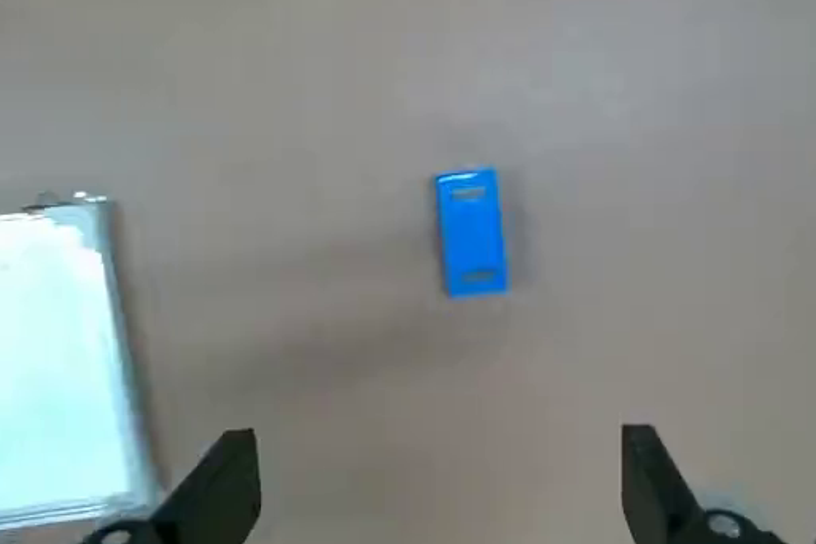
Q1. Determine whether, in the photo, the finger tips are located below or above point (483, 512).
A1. Above.

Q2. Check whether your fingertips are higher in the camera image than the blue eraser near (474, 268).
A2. Nope.

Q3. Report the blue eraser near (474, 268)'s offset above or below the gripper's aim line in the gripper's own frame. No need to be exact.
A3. Down: 0.04m.

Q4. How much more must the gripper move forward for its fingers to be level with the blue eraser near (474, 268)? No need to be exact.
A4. About 0.38m.

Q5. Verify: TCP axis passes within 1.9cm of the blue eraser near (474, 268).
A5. nope

